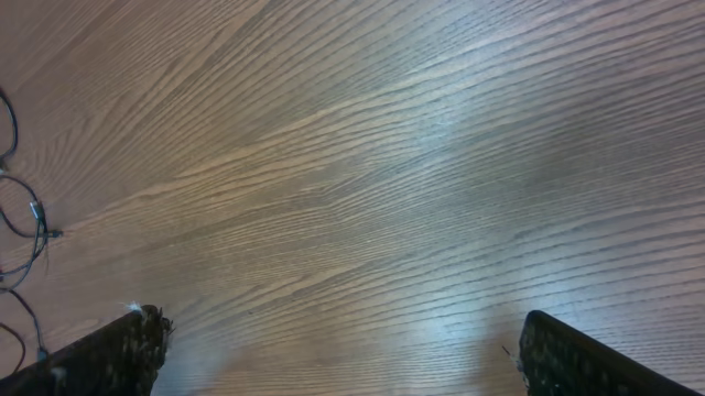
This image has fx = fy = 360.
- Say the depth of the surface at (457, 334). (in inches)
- Around 14.3 in.
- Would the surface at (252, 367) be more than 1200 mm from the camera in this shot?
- No.
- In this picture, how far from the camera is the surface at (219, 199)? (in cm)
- Around 43.4 cm.
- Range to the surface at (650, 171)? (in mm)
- Around 268 mm.
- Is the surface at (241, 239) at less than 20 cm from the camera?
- No.
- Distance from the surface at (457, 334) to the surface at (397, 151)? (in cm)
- Around 19.8 cm.
